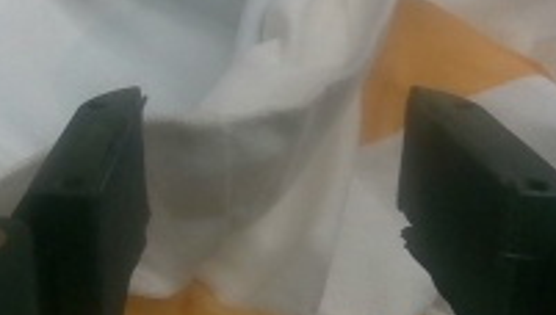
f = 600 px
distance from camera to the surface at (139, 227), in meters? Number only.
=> 0.089
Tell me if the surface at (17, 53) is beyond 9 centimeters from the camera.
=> yes
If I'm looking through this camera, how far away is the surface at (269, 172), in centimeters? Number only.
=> 11.8
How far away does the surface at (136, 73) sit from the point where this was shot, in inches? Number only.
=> 8.1
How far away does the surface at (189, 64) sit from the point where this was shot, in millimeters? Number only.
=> 207
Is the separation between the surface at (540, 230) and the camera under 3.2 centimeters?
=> no
